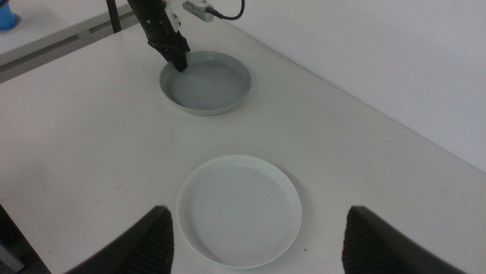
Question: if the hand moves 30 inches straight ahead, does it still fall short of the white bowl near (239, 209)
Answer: no

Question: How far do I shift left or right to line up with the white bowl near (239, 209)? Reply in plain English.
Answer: Seen from the wrist camera, the white bowl near (239, 209) is offset from the fingertips by 14 millimeters to the left.

